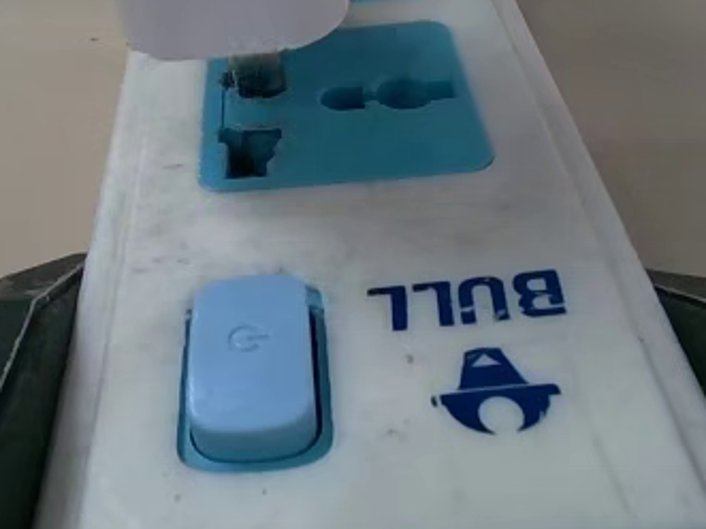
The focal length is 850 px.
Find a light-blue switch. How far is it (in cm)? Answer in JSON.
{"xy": [250, 408], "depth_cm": 6.7}
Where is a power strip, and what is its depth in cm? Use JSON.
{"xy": [463, 500], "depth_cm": 6.2}
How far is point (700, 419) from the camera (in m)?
0.065
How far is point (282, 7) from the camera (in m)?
0.074
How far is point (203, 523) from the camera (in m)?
0.062
